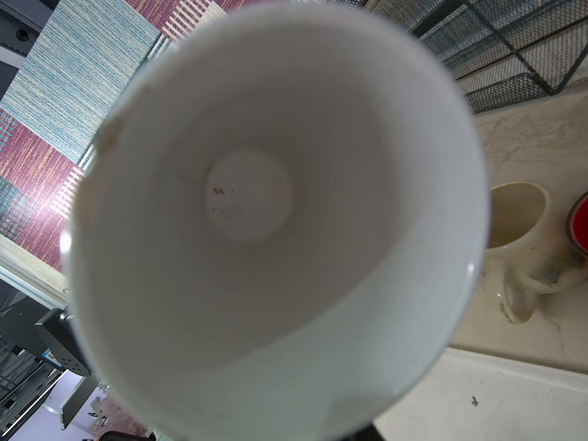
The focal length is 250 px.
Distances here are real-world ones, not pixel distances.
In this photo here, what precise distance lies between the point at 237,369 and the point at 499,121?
63.2 cm

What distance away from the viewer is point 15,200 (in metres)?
0.624

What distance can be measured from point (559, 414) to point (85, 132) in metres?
0.940

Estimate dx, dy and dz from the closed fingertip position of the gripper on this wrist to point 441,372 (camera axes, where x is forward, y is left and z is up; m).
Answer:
(0.216, -0.182, -0.122)

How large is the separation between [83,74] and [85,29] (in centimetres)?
9.7

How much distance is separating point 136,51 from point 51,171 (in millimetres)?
374

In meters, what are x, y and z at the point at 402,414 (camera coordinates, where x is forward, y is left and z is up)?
(0.317, -0.132, -0.224)

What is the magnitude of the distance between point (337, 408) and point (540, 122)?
55.2cm

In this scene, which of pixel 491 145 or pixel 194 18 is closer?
pixel 491 145

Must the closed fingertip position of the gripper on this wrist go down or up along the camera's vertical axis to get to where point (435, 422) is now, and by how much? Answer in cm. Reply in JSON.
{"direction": "down", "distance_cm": 15.8}

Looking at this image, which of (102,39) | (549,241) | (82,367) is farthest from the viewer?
(102,39)

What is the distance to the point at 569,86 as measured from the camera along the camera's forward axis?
413 mm

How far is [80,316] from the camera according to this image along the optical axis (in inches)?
1.64

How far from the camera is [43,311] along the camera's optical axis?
0.726 metres

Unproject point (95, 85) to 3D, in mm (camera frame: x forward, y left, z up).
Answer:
(605, 512, 327)

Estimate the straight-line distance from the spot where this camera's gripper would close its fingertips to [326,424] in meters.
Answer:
0.040

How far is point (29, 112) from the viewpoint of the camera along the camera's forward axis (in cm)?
59.3

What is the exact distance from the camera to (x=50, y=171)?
0.623 meters

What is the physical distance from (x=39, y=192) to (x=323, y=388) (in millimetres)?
902

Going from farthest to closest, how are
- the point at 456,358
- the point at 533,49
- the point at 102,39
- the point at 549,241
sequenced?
the point at 102,39 > the point at 533,49 > the point at 456,358 > the point at 549,241

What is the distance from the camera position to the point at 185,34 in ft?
2.031

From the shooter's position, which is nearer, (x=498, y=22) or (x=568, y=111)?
(x=568, y=111)

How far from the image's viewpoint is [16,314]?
709 millimetres

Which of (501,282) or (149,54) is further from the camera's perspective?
(149,54)

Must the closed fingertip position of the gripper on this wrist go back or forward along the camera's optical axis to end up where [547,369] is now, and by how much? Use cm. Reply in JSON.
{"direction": "forward", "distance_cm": 13.9}

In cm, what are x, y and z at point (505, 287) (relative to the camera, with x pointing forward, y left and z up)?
(23.9, -19.3, -5.7)

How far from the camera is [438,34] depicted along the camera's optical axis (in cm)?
50.6
